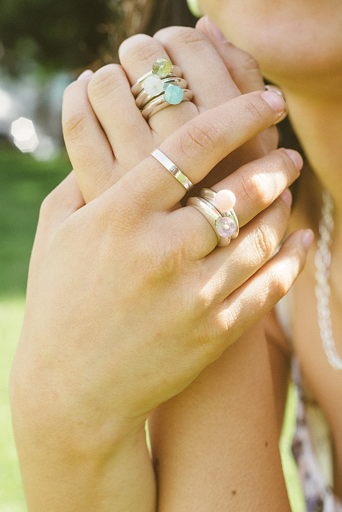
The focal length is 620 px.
Prompt: Is the peach gemstone ring at <218, 213> or is the spot at <264, 400> the farther one from the camera?
Response: the spot at <264, 400>

Prompt: Tell me the distance between the camera and the silver ring at <166, 82>.
Response: roughly 0.23 m

Prompt: Quick one: depth of the white moonstone ring at <160, 88>?
Response: roughly 0.23 m

Prompt: Tell me how far it is between the silver ring at <166, 82> and the peach gemstone ring at <218, 213>.
Response: roughly 0.06 m

Prompt: please estimate depth for the spot at <94, 437>
Response: roughly 0.22 m

Prompt: How far do you reckon the spot at <272, 274> is from the white moonstone ring at <160, 88>?
Response: roughly 0.08 m

